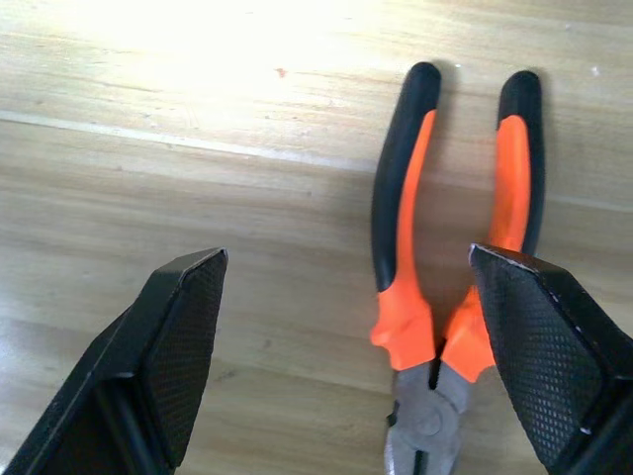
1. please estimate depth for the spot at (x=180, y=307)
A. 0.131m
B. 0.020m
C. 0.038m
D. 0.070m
D
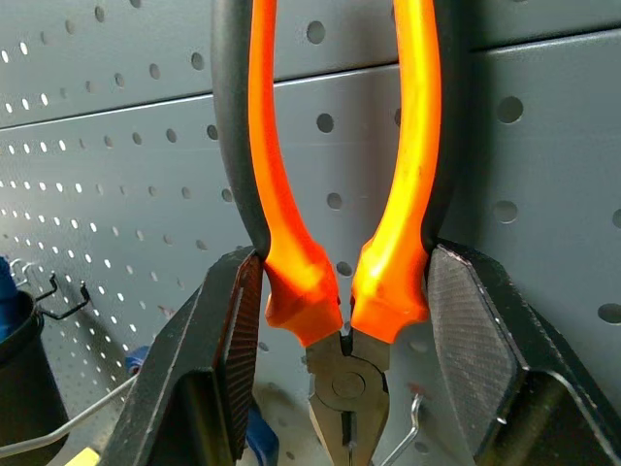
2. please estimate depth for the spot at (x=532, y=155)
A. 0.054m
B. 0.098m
B
